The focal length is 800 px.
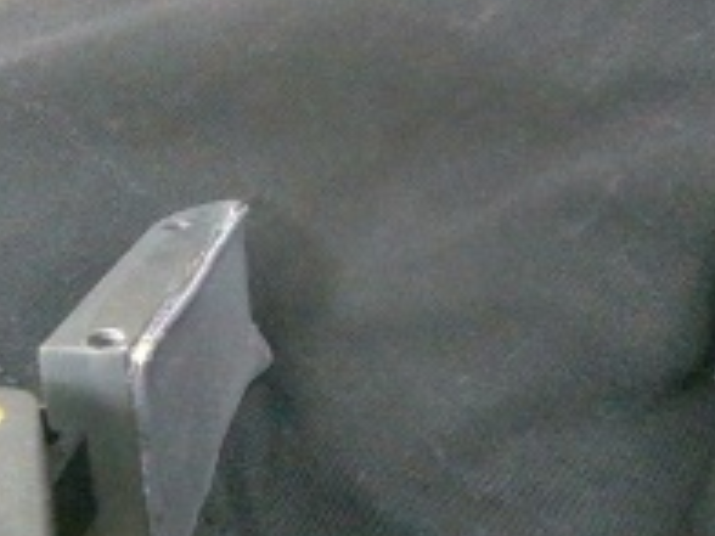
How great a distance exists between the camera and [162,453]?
7.4 cm

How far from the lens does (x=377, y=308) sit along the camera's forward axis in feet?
0.36

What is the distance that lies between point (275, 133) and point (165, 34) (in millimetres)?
24

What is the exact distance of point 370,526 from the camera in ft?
0.32

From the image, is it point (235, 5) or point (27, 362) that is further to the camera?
point (235, 5)

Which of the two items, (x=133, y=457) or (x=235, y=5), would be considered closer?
(x=133, y=457)

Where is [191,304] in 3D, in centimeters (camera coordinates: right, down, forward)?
(-1.6, 0.3, 8.1)

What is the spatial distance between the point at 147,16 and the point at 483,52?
58 mm

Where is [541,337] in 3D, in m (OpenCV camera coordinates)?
(0.024, 0.009, 0.103)

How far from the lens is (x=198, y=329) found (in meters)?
0.08

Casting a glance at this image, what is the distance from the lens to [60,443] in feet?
0.23

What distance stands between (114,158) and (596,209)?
7.4 cm

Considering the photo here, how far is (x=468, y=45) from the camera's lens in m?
0.12

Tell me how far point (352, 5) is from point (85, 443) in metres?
0.08

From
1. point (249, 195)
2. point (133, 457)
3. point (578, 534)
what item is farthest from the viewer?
point (249, 195)

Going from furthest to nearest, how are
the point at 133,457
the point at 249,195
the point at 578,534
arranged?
the point at 249,195, the point at 578,534, the point at 133,457

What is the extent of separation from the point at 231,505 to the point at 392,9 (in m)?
0.08

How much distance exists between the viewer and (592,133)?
11.9 cm

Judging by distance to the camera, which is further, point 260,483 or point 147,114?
point 147,114

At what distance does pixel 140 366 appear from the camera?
7.0cm

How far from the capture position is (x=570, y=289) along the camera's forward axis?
105mm

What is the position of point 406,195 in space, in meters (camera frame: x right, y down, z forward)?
(0.008, -0.011, 0.122)

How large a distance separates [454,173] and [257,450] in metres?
0.05
